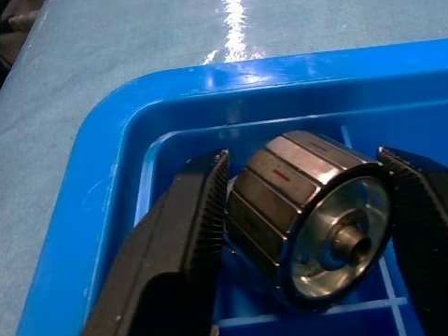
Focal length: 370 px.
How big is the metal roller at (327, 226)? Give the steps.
Real size ≈ 4.2 cm
Opposite edges: (257, 152), (368, 270)
Size in pixels = sqrt((368 - 257)^2 + (270 - 152)^2) = 162 px
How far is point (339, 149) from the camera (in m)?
0.092
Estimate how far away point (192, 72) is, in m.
0.104
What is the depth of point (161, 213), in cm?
7.6
